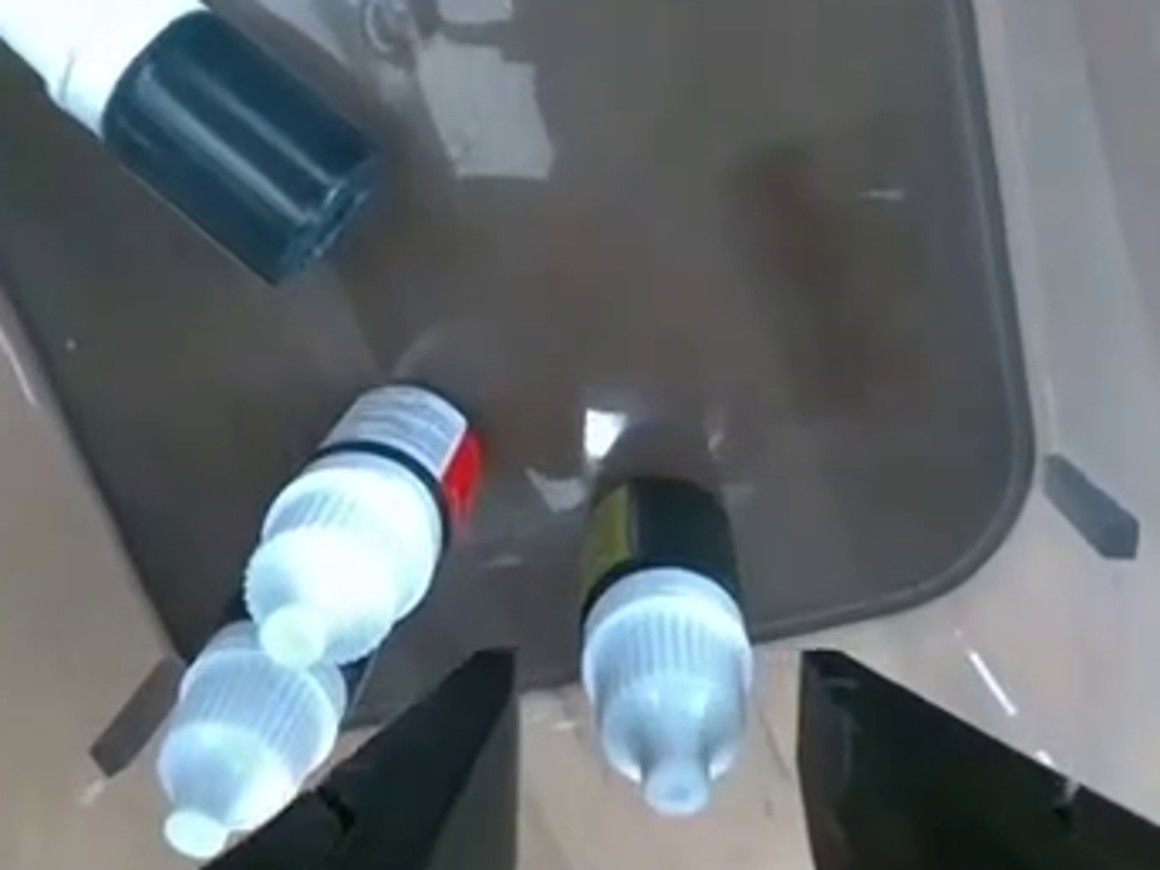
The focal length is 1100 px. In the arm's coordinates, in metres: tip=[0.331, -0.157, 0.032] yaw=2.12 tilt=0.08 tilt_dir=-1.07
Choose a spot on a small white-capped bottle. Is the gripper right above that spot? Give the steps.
Small white-capped bottle: at (369, 507)
Where the gripper would land: (669, 691)
Error right in the image ≈ -0.030 m
Error up in the image ≈ 0.018 m
Image right, in the arm's axes = (cos(yaw), sin(yaw)) = (cos(2.12), sin(2.12)) = (-0.522, 0.853)
Image up, in the arm's axes = (-sin(yaw), cos(yaw)) = (-0.853, -0.522)
Move = error right × image right + error up × image up = -0.030 × (-0.522, 0.853) + 0.018 × (-0.853, -0.522) = (0.000, -0.035) m
Target = tip + move = (0.331, -0.157) + (0.000, -0.035) = (0.331, -0.192) m
Length of the move = √(0.000² + (-0.035)²) = 0.035 m
Lined up (within 0.02 m)? 0.035 ≥ 0.02, so no
